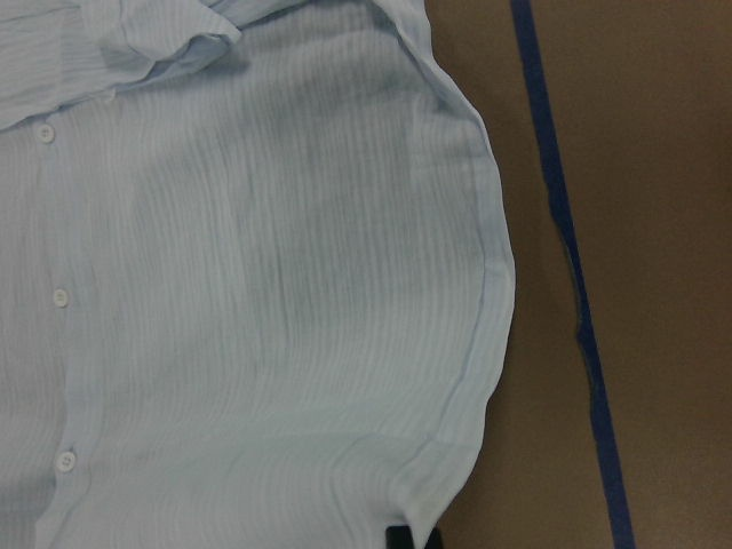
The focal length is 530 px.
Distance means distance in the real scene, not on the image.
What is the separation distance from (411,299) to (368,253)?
0.115 ft

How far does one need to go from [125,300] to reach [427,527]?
0.255 m

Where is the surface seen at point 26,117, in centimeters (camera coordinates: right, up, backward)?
(-23.0, 10.5, -35.7)

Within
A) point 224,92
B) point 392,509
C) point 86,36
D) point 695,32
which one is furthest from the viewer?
point 86,36

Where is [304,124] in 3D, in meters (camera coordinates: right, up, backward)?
(-0.036, 0.085, -0.302)

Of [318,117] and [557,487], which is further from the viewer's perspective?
[318,117]

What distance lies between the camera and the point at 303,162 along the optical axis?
0.304 m

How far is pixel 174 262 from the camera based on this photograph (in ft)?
1.083

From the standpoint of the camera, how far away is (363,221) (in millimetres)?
296

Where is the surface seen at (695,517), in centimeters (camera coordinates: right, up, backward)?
(16.1, -12.0, -25.8)

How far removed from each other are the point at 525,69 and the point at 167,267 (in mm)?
238

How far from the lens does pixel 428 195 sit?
28.4 centimetres

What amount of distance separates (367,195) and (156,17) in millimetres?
161

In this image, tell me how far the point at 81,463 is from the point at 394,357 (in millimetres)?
229

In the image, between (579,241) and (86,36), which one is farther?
(86,36)

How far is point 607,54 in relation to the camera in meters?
0.262

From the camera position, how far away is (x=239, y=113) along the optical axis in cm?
31.3

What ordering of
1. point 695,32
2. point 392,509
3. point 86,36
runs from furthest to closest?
1. point 86,36
2. point 695,32
3. point 392,509

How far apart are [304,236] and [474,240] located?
0.097 m

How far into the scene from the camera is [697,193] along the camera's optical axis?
0.253 meters

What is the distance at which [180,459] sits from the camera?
0.322 meters

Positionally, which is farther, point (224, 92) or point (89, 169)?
point (89, 169)

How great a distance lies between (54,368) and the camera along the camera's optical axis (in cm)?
35.9
